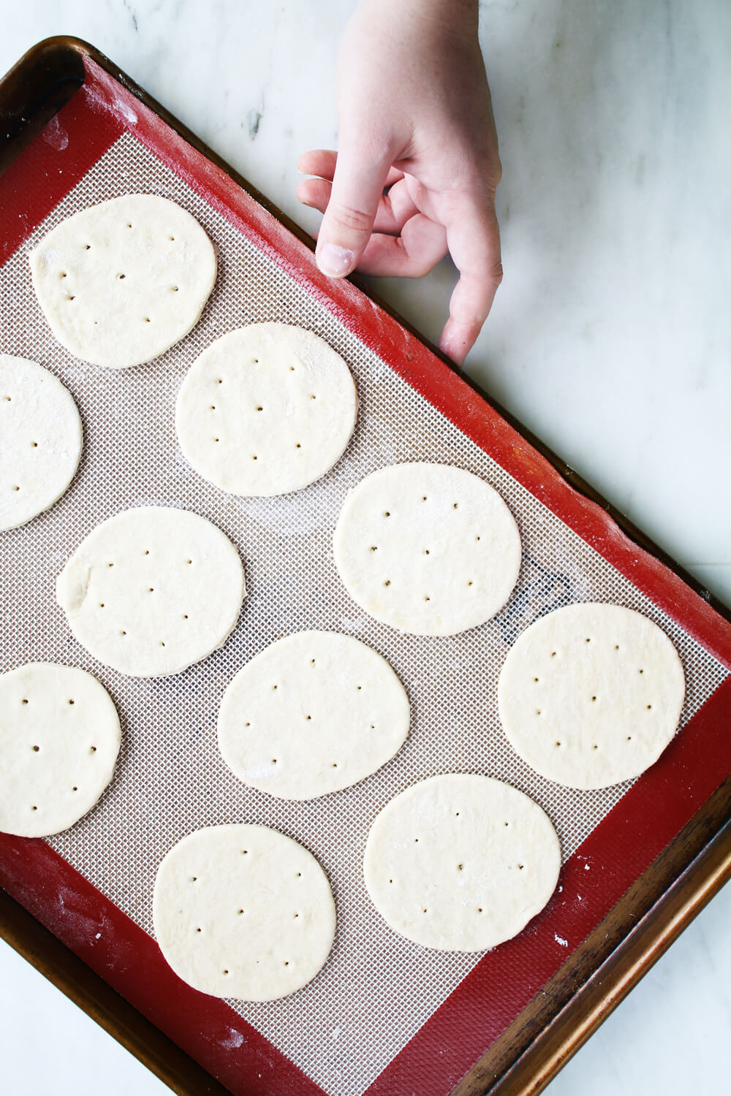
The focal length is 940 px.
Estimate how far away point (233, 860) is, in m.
0.410
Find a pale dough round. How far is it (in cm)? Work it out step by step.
Pixel: (461, 863)
Endpoints: (365, 872), (560, 852)
Apparent span = √((560 - 365)² + (872 - 852)²) = 196 px
Physical span ≈ 8.5 cm
Depth = focal length · physical span / apparent span = 940 · 8.5 / 196 = 40.8 cm
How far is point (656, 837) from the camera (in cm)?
40.7
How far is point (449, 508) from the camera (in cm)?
40.3
